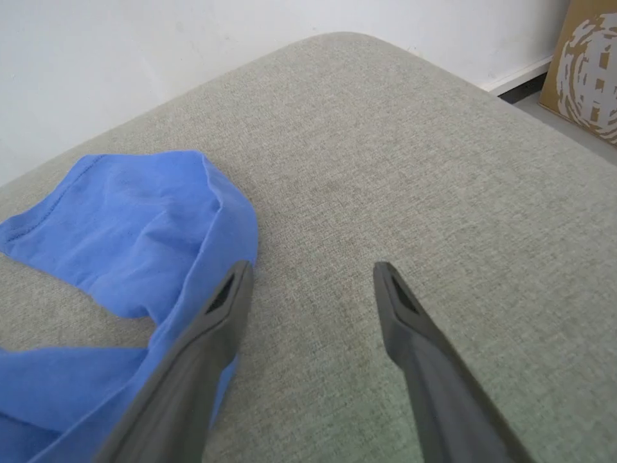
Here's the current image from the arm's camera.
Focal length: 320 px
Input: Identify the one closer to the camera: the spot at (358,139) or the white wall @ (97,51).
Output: spot at (358,139)
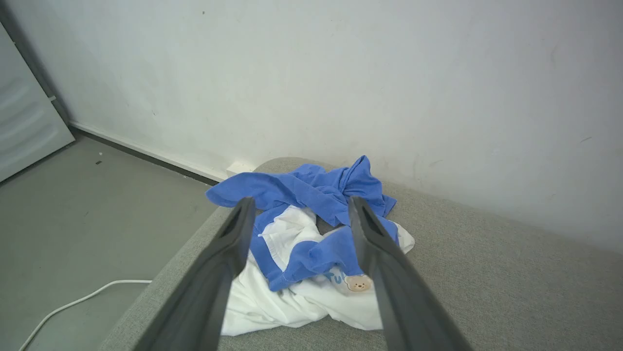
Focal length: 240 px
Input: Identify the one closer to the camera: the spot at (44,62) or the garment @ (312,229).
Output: garment @ (312,229)
